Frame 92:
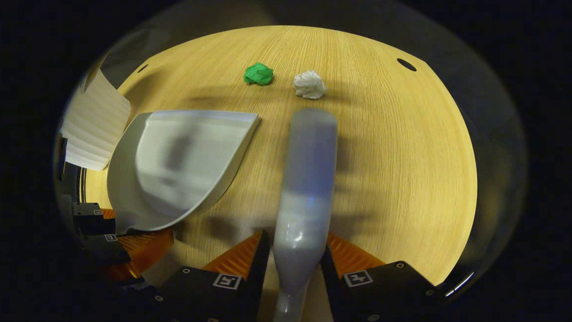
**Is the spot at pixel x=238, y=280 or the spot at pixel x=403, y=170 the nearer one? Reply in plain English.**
The spot at pixel x=238, y=280, by the look of it.

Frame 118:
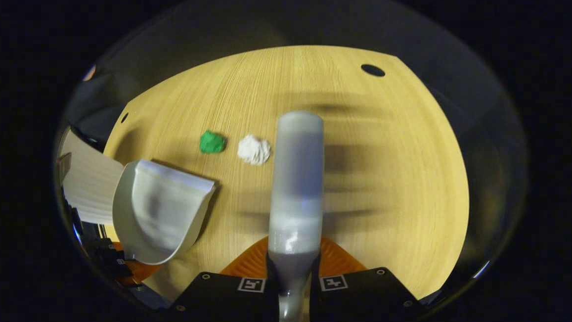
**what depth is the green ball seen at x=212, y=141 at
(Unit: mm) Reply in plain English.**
The green ball seen at x=212, y=141 sits about 192 millimetres away.

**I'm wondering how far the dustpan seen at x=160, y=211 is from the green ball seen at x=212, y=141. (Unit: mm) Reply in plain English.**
roughly 148 millimetres

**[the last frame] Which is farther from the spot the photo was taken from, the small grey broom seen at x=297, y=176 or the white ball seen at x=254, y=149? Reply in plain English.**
That's the white ball.

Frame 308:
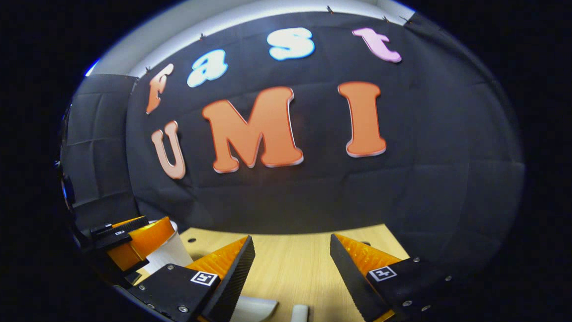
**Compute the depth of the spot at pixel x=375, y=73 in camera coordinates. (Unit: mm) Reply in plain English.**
Looks like 410 millimetres.

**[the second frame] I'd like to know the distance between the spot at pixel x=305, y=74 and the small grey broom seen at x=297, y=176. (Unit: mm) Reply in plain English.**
226 millimetres or so.

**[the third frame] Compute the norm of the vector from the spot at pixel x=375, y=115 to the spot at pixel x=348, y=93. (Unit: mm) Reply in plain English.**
Around 115 millimetres, point to point.

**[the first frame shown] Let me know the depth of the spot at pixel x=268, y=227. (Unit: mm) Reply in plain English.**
Depth: 142 millimetres.

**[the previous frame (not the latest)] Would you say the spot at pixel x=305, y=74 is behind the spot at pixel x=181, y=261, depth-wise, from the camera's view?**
yep

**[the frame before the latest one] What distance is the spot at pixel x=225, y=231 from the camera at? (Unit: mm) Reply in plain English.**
The camera is 160 millimetres from the spot at pixel x=225, y=231.

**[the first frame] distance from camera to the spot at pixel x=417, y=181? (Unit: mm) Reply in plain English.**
It's 142 millimetres away.

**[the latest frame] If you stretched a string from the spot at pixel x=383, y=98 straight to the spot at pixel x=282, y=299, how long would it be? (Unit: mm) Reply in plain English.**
~737 millimetres

